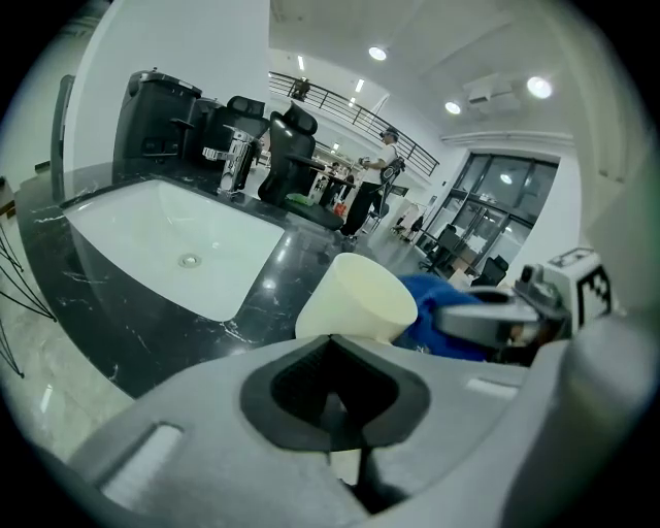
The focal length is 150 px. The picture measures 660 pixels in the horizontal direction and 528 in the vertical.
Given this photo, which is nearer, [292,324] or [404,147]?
[292,324]

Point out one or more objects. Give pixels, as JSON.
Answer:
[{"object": "mug", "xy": [356, 299]}]

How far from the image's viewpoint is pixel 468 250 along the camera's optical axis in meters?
3.61

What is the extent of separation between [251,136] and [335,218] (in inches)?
35.17

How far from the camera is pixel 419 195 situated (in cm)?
552.0

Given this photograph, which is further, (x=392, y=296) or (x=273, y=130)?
(x=273, y=130)

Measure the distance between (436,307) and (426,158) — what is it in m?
7.18

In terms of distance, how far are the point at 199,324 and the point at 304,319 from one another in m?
0.10

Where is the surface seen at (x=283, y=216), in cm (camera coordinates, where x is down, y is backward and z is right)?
(-12.7, -42.0, -13.1)

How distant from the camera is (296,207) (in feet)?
2.84

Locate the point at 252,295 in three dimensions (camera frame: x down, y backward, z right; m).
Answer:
(0.040, -0.165, -0.089)

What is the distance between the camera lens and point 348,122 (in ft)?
13.61

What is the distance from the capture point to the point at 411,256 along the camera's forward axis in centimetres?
381.4

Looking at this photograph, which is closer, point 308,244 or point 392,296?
point 392,296

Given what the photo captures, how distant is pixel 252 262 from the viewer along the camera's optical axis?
213 millimetres

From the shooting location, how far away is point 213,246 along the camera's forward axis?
203mm

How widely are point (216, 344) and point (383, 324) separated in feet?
0.45

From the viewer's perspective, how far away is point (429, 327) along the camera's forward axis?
0.13m
